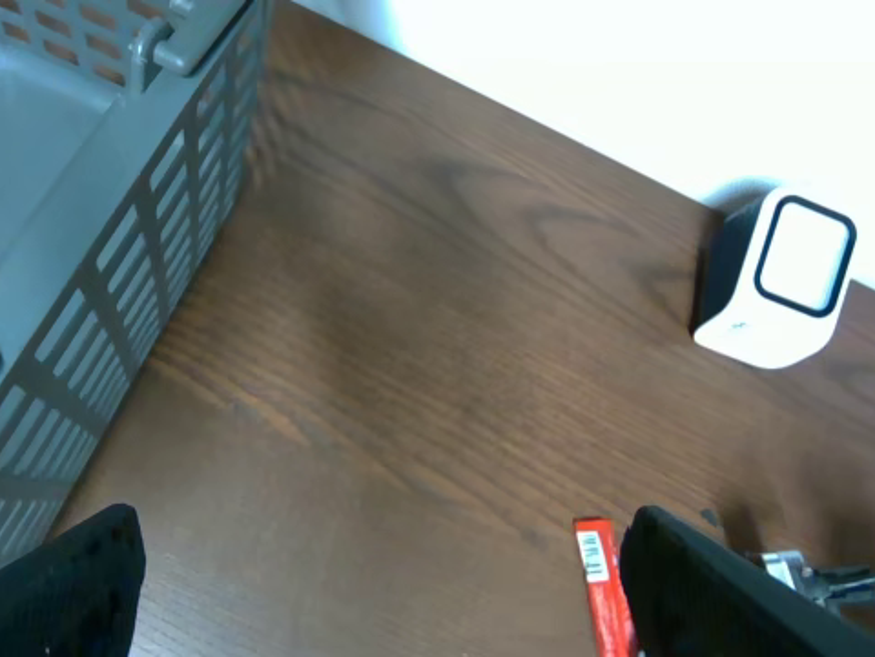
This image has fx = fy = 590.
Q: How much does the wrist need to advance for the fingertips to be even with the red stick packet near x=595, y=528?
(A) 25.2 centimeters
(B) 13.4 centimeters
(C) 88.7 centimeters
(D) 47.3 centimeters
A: (A) 25.2 centimeters
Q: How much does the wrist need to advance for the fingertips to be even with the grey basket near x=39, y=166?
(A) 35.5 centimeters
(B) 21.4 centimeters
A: (A) 35.5 centimeters
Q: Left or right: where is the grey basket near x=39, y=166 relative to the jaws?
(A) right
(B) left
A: (B) left
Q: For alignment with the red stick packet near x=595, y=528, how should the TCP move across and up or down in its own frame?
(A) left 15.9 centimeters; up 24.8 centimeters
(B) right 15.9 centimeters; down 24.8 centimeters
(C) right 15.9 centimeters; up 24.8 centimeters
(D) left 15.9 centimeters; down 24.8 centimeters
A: (B) right 15.9 centimeters; down 24.8 centimeters
